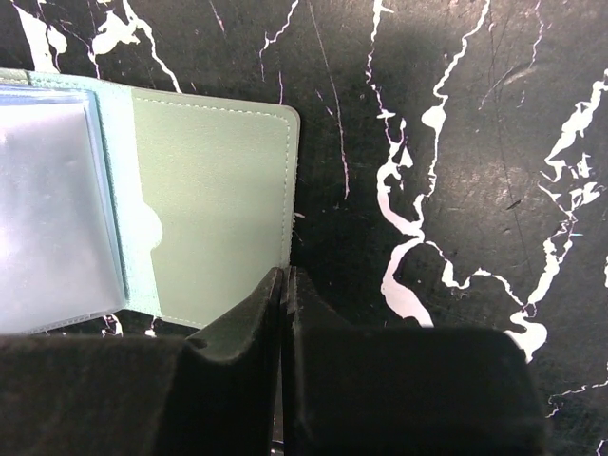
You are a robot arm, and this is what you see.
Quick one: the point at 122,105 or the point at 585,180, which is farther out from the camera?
point at 122,105

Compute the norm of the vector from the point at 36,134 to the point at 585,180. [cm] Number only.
18.7

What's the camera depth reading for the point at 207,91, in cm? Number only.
12.9

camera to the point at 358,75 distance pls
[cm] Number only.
11.6

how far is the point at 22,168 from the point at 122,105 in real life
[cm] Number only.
4.4

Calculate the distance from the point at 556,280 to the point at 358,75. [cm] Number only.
9.8

